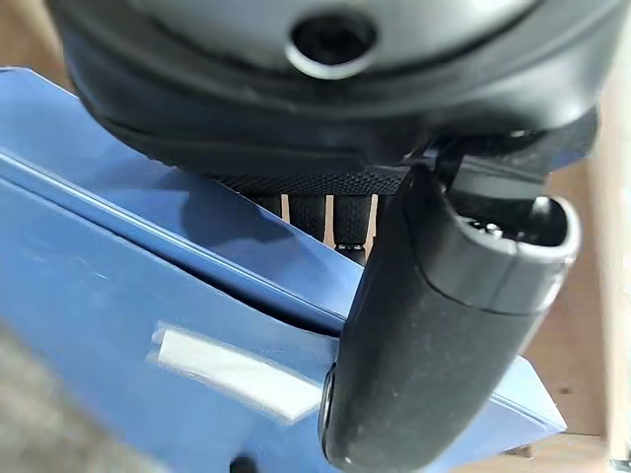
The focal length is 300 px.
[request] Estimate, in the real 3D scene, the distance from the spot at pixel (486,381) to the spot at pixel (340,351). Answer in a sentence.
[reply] Between the spot at pixel (486,381) and the spot at pixel (340,351), the distance is 36 millimeters.
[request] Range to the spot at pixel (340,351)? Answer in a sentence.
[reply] In camera coordinates, the spot at pixel (340,351) has a depth of 83 millimeters.
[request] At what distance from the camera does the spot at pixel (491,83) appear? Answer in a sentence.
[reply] The depth of the spot at pixel (491,83) is 42 millimeters.
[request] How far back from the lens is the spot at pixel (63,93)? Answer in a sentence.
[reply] From the lens, the spot at pixel (63,93) is about 103 millimeters away.
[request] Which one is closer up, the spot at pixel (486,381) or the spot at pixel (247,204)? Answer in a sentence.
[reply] Between the spot at pixel (247,204) and the spot at pixel (486,381), the nearer to the camera turns out to be the spot at pixel (486,381).
